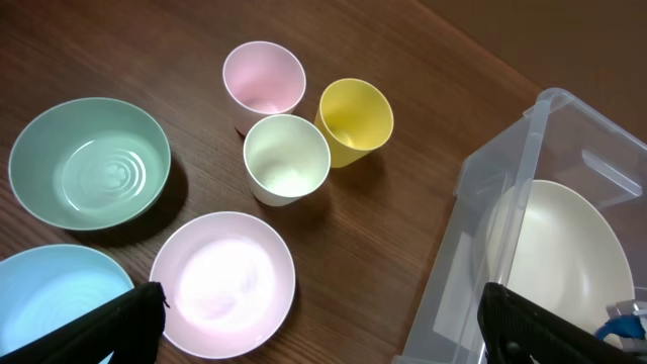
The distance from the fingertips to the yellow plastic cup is 30.3 cm.
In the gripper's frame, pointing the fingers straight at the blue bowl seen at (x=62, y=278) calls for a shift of 22.4 cm to the left and 12.4 cm down.
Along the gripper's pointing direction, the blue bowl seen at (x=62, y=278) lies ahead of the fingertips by 14.3 cm.
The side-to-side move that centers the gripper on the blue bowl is 22.4 cm to the left.
